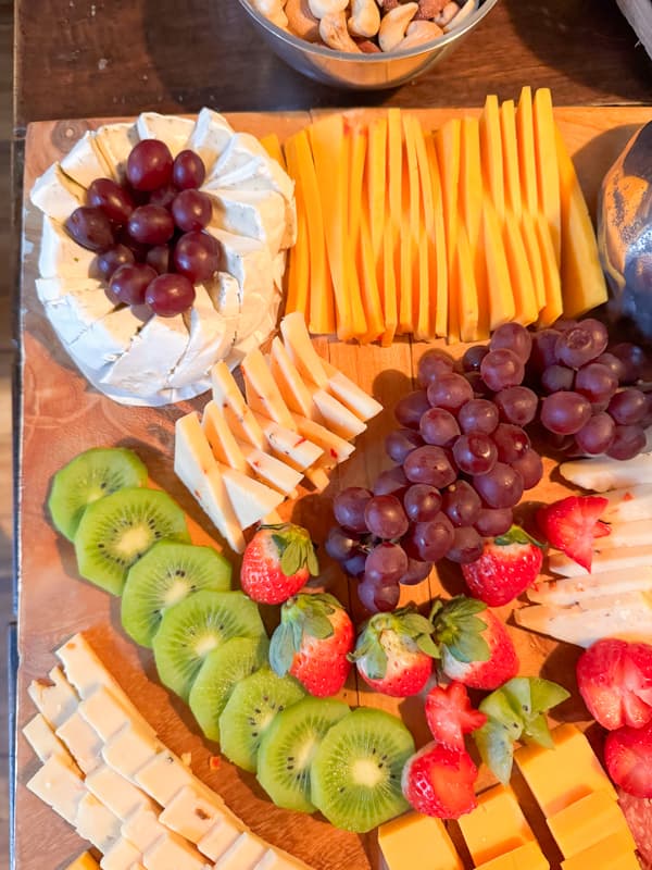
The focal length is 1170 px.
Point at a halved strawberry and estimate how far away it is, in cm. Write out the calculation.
Pixel: (574, 525)
Opposite edges: (560, 499), (590, 569)
Size in pixels = sqrt((590 - 560)^2 + (569 - 499)^2) = 76 px
Physical size: about 3.2 cm
Distance from the camera = focal length * physical size / size in pixels = 1170 * 3.2 / 76 = 49.3 cm
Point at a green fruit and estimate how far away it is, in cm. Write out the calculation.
Pixel: (361, 770)
Opposite edges: (345, 829), (379, 710)
Size in pixels = sqrt((379 - 345)^2 + (829 - 710)^2) = 124 px
Physical size: about 5.0 cm
Distance from the camera = focal length * physical size / size in pixels = 1170 * 5.0 / 124 = 47.2 cm
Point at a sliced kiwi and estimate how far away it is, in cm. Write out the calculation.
Pixel: (296, 749)
Opposite edges: (274, 802), (316, 698)
Size in pixels = sqrt((316 - 274)^2 + (802 - 698)^2) = 112 px
Physical size: about 4.5 cm
Distance from the camera = focal length * physical size / size in pixels = 1170 * 4.5 / 112 = 47.0 cm
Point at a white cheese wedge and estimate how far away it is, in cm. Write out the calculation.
Pixel: (204, 477)
Opposite edges: (178, 419), (237, 551)
Size in pixels = sqrt((237 - 178)^2 + (551 - 419)^2) = 145 px
Physical size: about 6.0 cm
Distance from the camera = focal length * physical size / size in pixels = 1170 * 6.0 / 145 = 48.4 cm
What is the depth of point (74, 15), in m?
0.554
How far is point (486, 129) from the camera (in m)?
0.514
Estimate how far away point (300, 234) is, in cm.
51.3
